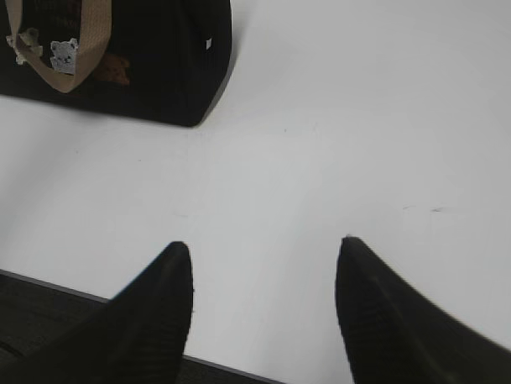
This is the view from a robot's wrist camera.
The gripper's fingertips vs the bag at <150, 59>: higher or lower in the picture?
Lower.
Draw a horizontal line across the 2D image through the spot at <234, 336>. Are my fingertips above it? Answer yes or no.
Yes.
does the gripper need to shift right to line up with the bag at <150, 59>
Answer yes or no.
No.
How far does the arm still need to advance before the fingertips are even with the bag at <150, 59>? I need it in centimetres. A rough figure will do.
About 29 cm.
